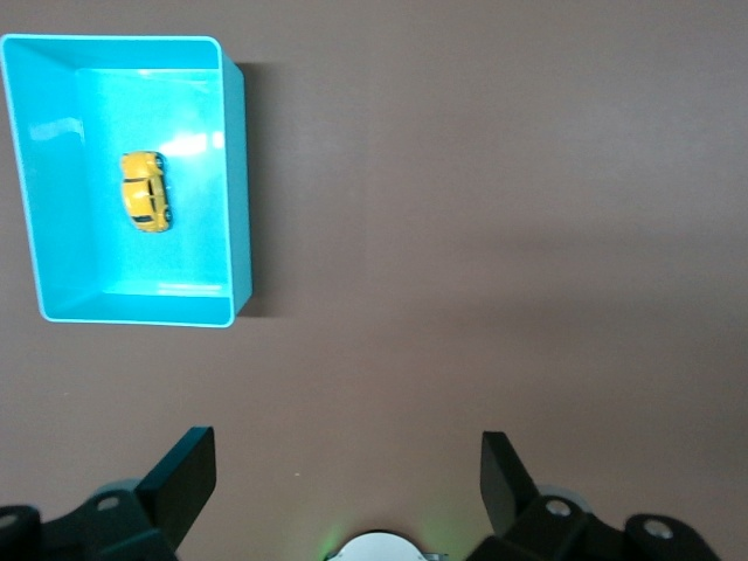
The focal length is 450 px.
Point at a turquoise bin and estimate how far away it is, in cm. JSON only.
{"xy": [91, 99], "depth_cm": 58.8}
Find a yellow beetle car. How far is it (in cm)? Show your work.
Position in the image: (144, 193)
Edges: (139, 152), (151, 232)
Size in the image = √((151 - 139)² + (232 - 152)²) = 81 px
Actual size ≈ 10.2 cm
Distance from the camera = focal length × actual size / size in the image = 450 × 10.2 / 81 = 56.7 cm
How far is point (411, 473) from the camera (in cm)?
69.1
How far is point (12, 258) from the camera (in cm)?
63.9
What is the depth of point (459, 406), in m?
0.661
